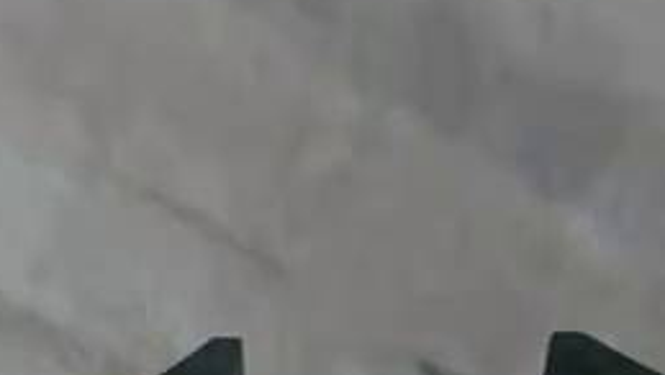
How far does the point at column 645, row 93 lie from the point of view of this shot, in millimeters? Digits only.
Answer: 170
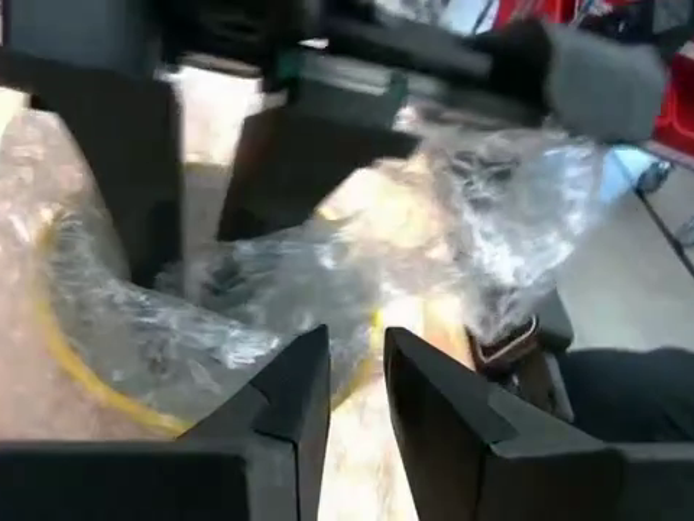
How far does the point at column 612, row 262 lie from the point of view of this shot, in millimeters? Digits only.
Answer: 1725
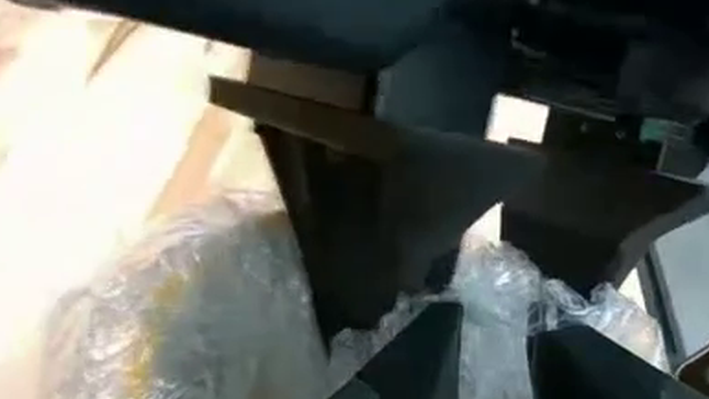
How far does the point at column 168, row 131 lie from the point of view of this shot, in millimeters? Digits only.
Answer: 237
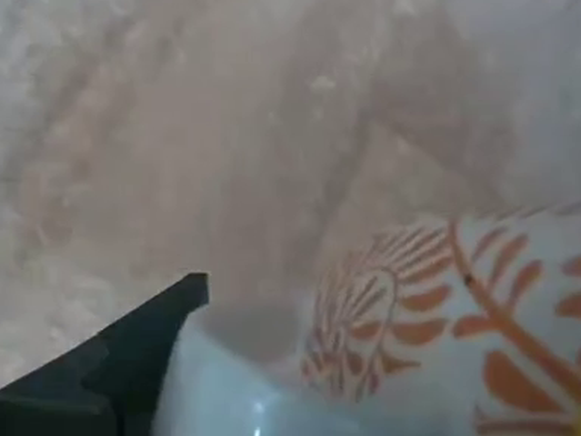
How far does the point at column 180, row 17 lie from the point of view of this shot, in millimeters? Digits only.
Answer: 132
